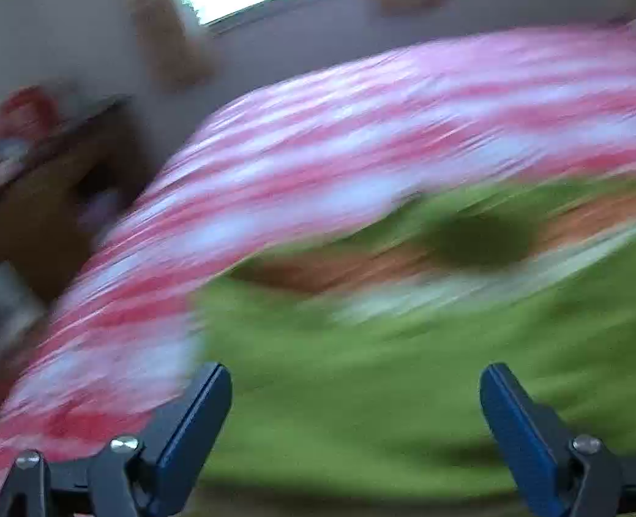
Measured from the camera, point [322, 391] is 196 mm away.
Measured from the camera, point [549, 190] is 268 mm away.
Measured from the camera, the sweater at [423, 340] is 208 mm away.
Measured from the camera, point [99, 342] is 311 mm away.
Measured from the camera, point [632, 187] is 230 mm away.
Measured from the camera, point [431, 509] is 131 mm away.
